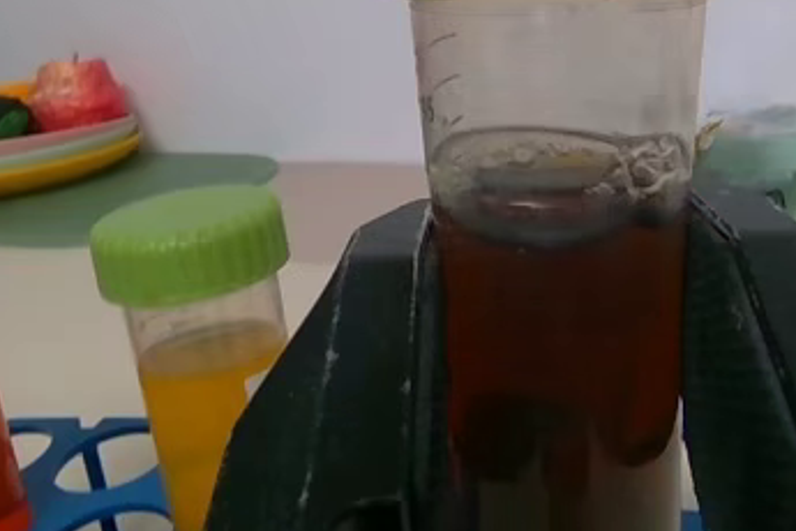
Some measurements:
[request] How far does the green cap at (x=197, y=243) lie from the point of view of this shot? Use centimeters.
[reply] 15.5 centimeters
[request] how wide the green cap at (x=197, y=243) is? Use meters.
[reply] 0.033 meters
